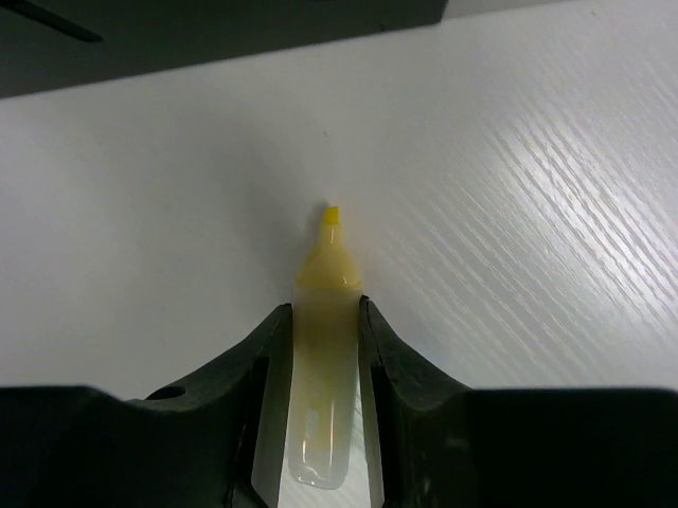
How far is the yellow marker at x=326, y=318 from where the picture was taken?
roughly 5.5 inches

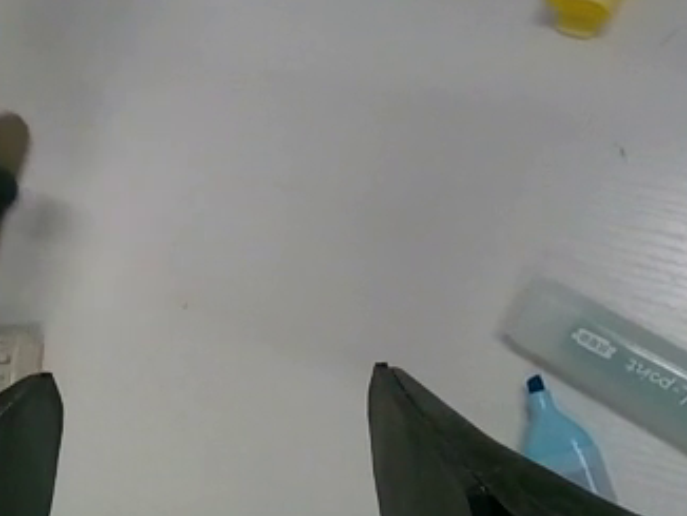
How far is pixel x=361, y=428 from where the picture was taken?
roughly 11.5 inches

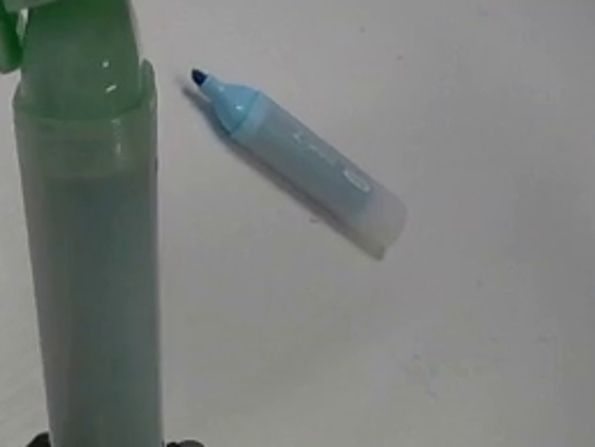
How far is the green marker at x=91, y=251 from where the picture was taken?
roughly 3.7 inches

